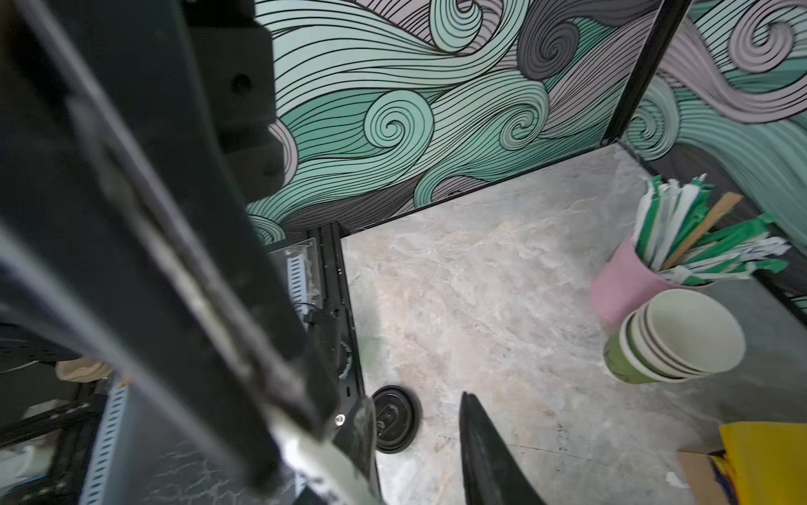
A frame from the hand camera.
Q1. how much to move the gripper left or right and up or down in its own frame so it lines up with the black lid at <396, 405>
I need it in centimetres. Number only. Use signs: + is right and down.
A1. (-2.6, 33.4)

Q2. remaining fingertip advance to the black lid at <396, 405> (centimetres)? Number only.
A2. 24.7

